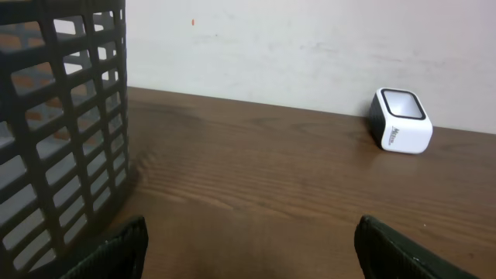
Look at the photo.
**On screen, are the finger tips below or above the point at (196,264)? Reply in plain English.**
The finger tips appear above the point at (196,264) in the picture.

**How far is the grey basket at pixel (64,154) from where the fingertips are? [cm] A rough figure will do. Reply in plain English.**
16 cm.

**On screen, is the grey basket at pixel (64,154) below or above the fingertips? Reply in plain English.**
In the image, the grey basket at pixel (64,154) is above the fingertips.

